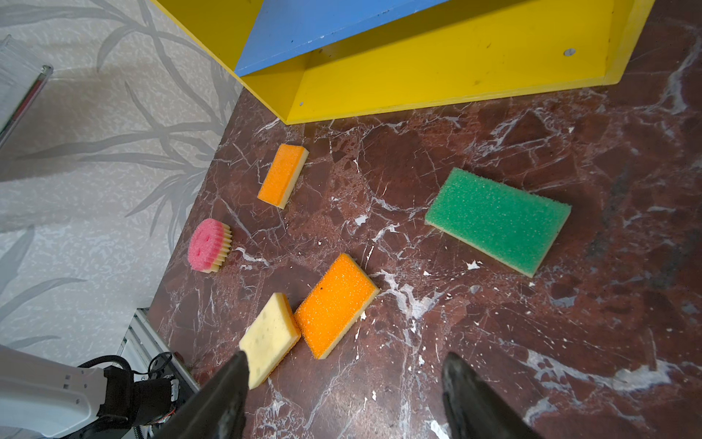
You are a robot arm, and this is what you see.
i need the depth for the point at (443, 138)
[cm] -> Approx. 33.6 cm
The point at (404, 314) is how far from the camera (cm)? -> Approx. 29.3 cm
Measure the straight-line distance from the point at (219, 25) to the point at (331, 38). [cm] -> Approx. 23.5 cm
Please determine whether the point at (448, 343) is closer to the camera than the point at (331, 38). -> Yes
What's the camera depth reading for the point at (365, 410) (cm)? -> Approx. 28.2 cm
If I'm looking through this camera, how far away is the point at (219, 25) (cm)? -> Approx. 41.0 cm
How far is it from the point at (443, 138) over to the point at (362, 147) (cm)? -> Approx. 12.8 cm
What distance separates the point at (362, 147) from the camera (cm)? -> Approx. 41.0 cm
